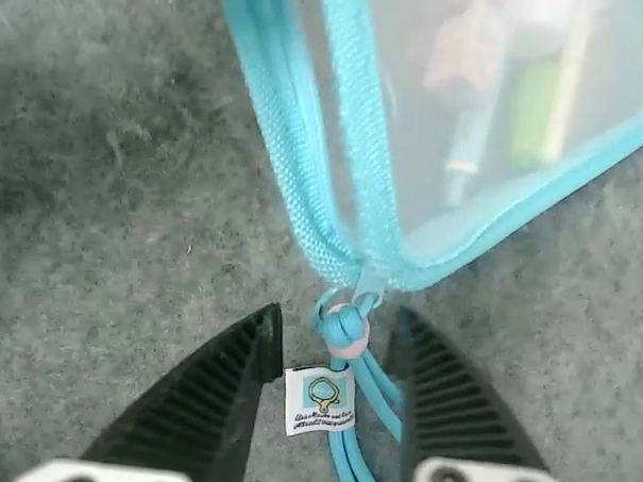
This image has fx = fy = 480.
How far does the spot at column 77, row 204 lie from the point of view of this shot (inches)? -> About 7.1 inches.
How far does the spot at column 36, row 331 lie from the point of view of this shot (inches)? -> About 7.1 inches.
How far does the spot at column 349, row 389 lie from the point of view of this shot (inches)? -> About 7.8 inches.
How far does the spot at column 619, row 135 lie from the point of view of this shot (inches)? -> About 8.8 inches.
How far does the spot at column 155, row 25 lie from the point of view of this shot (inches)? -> About 7.4 inches.
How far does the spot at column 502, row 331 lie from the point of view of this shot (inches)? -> About 8.5 inches.
